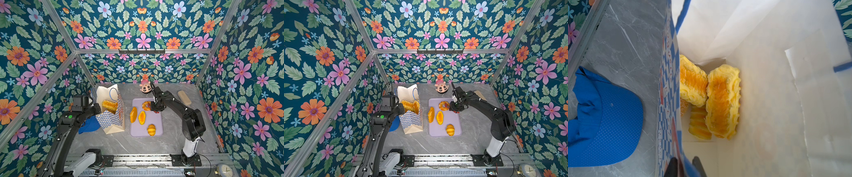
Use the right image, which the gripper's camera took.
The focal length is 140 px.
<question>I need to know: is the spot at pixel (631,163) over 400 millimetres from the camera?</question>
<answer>No.</answer>
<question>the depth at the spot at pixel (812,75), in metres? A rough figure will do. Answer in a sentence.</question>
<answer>Measured from the camera, the spot at pixel (812,75) is 0.14 metres away.</answer>
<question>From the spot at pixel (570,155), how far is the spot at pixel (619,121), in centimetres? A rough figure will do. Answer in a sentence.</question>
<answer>The spot at pixel (570,155) and the spot at pixel (619,121) are 10 centimetres apart.</answer>
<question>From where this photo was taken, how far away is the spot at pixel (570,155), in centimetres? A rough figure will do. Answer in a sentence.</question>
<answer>From the viewpoint of this photo, the spot at pixel (570,155) is 22 centimetres away.</answer>
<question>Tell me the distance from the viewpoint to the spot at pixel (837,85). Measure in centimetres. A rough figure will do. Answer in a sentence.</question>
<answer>The distance between the lens and the spot at pixel (837,85) is 13 centimetres.</answer>
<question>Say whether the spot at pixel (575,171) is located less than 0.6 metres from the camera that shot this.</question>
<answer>Yes.</answer>
